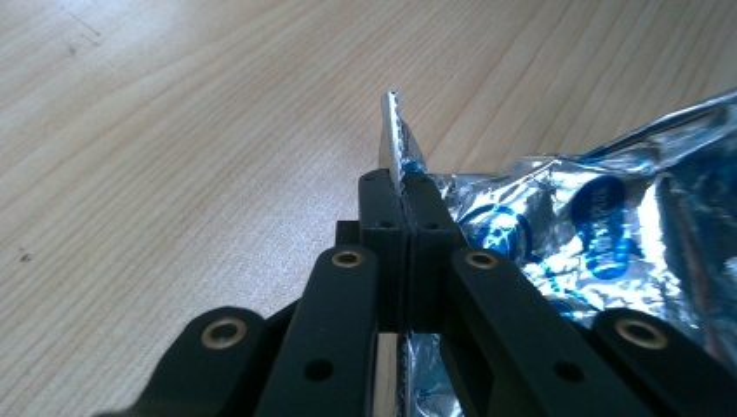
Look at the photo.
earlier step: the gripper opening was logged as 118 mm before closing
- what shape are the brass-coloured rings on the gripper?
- they're round.
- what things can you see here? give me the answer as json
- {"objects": ["black gripper", "shiny silver and blue wrapper", "wood-grain surface"]}
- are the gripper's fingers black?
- yes, the gripper's fingers are black.
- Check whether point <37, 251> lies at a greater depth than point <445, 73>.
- no
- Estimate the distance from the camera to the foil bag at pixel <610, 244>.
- 11.4 cm
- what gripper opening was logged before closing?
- 118 mm
